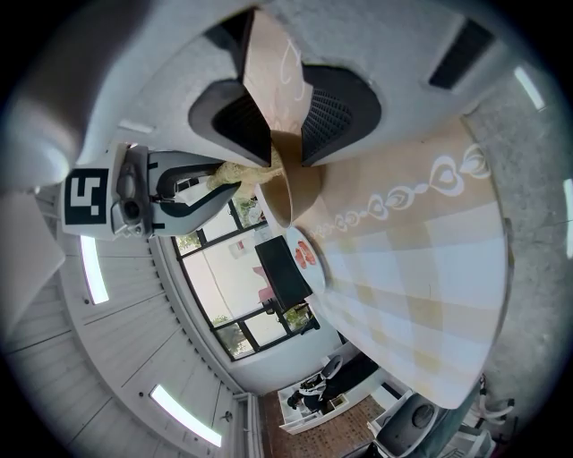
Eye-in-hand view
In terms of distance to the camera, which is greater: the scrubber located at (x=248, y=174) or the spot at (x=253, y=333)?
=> When the scrubber located at (x=248, y=174) and the spot at (x=253, y=333) are compared by camera distance, the farther is the spot at (x=253, y=333).
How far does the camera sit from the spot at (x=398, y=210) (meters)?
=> The spot at (x=398, y=210) is at a depth of 0.07 metres.
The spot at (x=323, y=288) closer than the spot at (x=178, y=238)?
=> yes
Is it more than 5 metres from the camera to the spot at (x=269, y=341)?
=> no
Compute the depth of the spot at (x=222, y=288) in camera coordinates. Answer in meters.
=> The image puts the spot at (x=222, y=288) at a depth of 2.57 metres.
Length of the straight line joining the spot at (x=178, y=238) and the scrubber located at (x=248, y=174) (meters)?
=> Measured in 3D, the distance from the spot at (x=178, y=238) to the scrubber located at (x=248, y=174) is 3.37 metres.
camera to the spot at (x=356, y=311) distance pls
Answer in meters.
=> The image puts the spot at (x=356, y=311) at a depth of 0.17 metres.
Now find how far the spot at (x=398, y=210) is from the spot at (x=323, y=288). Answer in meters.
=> The estimated distance from the spot at (x=398, y=210) to the spot at (x=323, y=288) is 0.19 metres.
